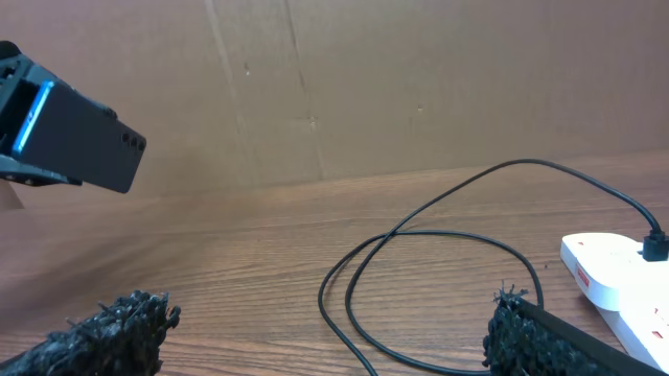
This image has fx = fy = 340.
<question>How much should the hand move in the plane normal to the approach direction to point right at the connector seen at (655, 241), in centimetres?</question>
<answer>You'd move 24.0 cm to the right and 7.0 cm down.</answer>
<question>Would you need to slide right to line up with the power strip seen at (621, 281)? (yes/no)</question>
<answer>yes</answer>
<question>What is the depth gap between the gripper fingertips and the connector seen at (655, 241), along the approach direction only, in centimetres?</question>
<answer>14.0 cm in the pointing direction.</answer>
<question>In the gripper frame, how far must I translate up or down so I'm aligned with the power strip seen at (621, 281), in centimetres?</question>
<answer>Shift 10.1 cm down.</answer>
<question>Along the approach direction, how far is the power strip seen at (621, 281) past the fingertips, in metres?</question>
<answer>Something like 0.133 m.</answer>
